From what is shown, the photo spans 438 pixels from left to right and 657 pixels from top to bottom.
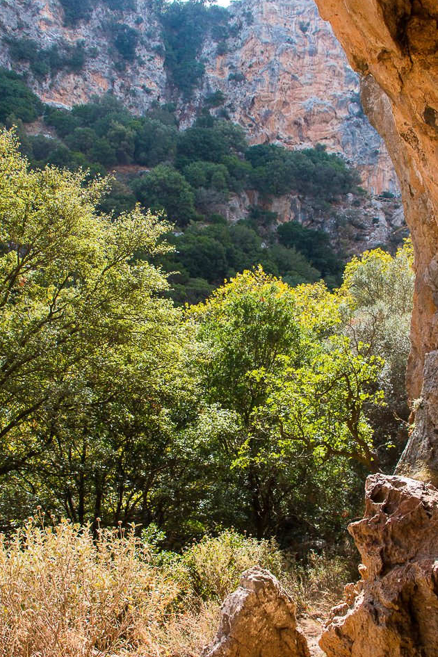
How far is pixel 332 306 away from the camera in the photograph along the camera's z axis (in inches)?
648

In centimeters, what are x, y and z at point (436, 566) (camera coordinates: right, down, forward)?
(120, 132, 257)

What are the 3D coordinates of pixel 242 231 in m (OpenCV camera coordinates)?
(2.13, -8.56, 42.04)

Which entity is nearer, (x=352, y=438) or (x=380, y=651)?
(x=380, y=651)

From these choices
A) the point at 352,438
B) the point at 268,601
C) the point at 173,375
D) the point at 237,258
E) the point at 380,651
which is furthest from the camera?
the point at 237,258

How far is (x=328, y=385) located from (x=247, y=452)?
2.71 m

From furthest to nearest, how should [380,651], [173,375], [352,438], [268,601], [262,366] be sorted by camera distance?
1. [262,366]
2. [173,375]
3. [352,438]
4. [268,601]
5. [380,651]

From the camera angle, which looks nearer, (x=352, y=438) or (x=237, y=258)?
(x=352, y=438)

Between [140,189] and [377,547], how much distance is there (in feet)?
146

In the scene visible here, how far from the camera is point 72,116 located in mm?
51355

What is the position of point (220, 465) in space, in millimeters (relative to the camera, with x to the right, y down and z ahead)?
(25, 2935, 10040)

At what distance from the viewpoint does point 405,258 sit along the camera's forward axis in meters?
23.5

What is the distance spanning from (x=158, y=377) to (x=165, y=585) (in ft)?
17.4

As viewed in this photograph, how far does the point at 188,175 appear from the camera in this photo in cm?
4910

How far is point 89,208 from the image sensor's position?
1122 centimetres

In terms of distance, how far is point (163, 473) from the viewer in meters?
9.94

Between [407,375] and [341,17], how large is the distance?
8146mm

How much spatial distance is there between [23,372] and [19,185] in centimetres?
416

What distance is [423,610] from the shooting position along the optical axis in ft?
8.68

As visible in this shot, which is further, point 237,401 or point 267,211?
point 267,211

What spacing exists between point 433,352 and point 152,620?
6.27 meters

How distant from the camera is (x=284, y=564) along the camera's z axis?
28.3 ft

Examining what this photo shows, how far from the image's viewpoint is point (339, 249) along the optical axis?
4717 centimetres
